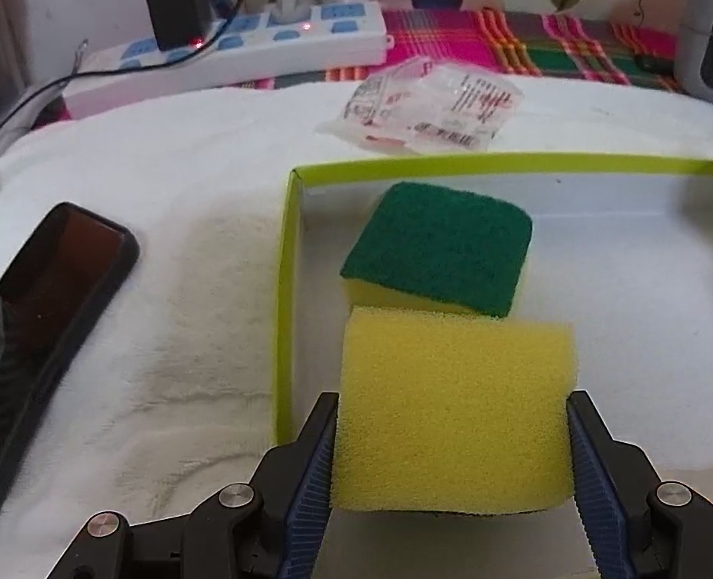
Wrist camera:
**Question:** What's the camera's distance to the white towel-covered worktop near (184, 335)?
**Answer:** About 6.8 inches

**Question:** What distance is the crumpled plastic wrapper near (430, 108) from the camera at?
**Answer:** About 9.1 inches

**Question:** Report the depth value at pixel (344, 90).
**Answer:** About 10.6 inches

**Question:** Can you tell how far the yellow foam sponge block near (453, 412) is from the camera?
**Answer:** About 4.1 inches

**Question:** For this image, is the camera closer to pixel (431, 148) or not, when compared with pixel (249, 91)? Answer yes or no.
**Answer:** Yes

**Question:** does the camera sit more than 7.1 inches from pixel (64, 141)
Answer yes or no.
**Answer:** Yes

